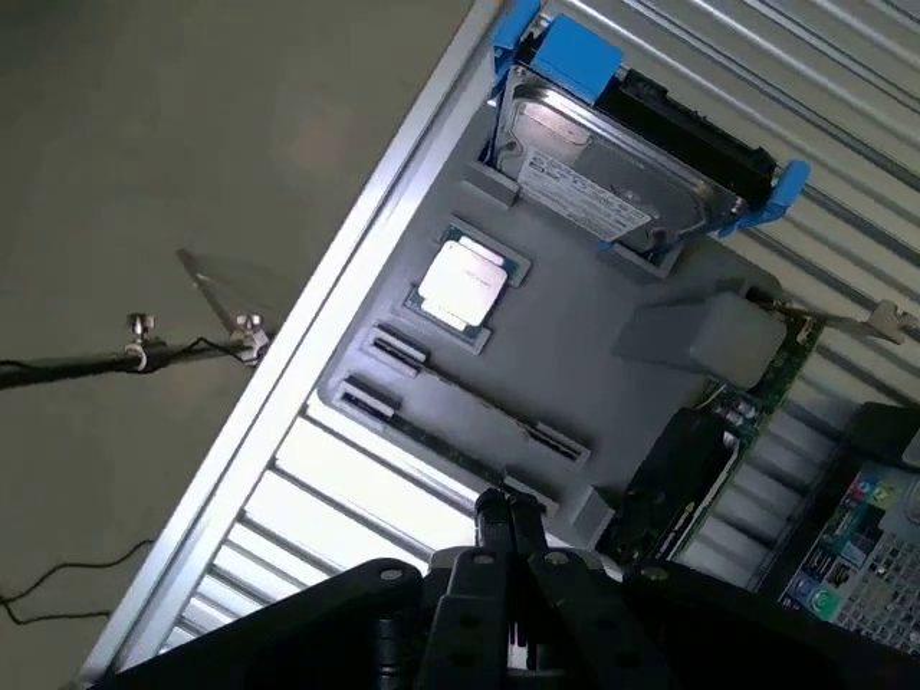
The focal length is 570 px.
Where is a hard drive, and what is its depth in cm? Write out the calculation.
Pixel: (580, 164)
Opposite edges: (504, 90), (730, 220)
Size in the image = √((730 − 504)² + (220 − 90)²) = 261 px
Real size ≈ 9.9 cm
Distance = focal length × real size ÷ size in the image = 570 × 9.9 ÷ 261 = 21.6 cm
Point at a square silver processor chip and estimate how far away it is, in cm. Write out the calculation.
Pixel: (462, 286)
Opposite edges: (441, 321), (483, 248)
Size in the image = √((483 − 441)² + (321 − 248)²) = 84 px
Real size ≈ 4.9 cm
Distance = focal length × real size ÷ size in the image = 570 × 4.9 ÷ 84 = 33.2 cm
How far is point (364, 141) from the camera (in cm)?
119.6
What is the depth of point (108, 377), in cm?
123.5
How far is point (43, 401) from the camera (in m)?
1.238
